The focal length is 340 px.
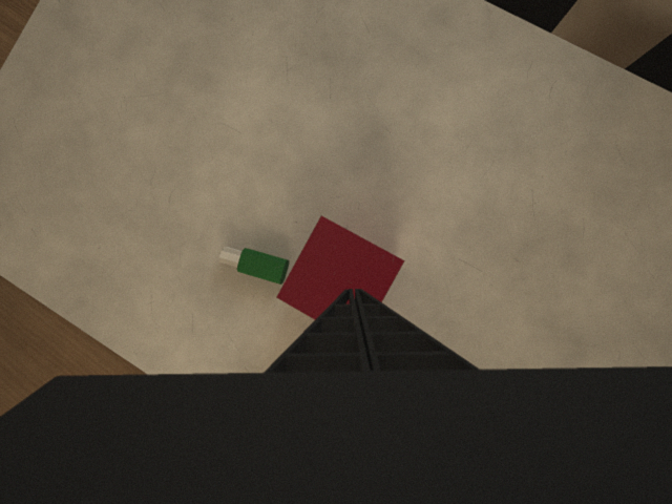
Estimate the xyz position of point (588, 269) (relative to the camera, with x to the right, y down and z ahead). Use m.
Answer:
(0.173, 0.012, 0.233)

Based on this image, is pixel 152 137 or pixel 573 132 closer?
pixel 573 132

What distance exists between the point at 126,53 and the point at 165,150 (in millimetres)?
85

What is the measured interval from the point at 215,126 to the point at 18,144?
0.16m

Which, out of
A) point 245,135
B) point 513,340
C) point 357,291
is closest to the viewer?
point 357,291

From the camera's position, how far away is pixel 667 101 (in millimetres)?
232

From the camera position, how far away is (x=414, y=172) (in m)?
0.24

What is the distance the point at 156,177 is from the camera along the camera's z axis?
26.2 cm

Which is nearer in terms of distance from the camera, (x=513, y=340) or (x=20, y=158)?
(x=513, y=340)

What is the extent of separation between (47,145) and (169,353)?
0.630 ft

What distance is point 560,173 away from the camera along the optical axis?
0.24 meters

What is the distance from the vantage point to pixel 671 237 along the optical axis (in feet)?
0.75

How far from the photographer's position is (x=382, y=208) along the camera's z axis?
0.809ft

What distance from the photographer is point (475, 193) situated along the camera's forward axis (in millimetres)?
241

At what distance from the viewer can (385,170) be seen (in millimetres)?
247

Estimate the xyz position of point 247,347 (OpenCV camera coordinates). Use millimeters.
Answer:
(-65, 70, 252)
